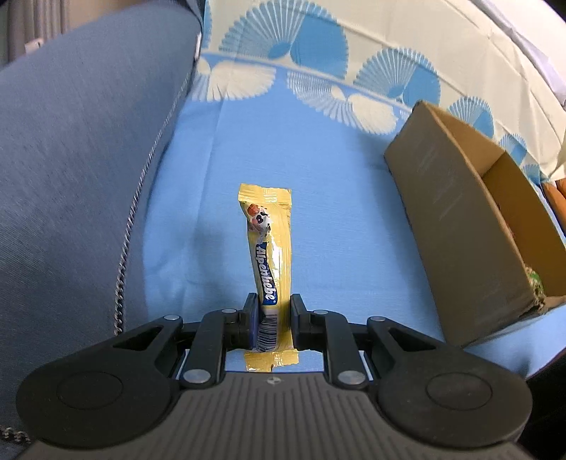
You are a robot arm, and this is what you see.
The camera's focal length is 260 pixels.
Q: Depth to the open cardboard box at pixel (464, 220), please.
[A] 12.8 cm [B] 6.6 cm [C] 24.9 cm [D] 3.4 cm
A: [C] 24.9 cm
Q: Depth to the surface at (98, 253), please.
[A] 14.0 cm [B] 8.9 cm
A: [A] 14.0 cm
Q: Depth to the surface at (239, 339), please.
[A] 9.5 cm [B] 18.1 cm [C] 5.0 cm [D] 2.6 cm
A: [A] 9.5 cm
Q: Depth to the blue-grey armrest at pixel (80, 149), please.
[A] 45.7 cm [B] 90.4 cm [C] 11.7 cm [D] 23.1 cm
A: [C] 11.7 cm
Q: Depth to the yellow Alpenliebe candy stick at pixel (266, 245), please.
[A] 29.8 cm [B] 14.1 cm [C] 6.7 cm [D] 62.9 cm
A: [B] 14.1 cm
